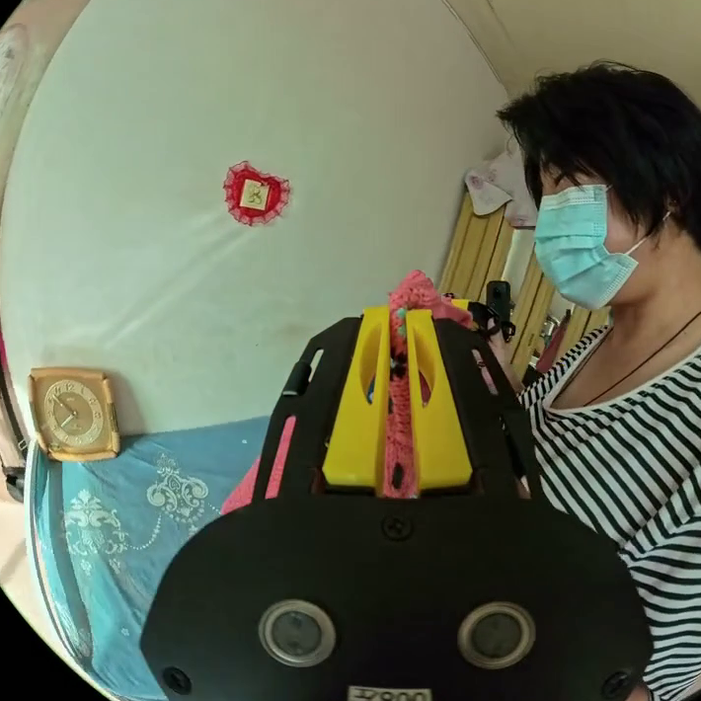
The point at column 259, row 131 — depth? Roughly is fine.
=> 0.72 meters
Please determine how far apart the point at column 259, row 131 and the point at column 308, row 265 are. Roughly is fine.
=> 0.54 meters
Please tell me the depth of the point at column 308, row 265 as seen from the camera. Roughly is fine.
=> 1.08 meters
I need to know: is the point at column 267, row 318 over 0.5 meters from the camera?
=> yep
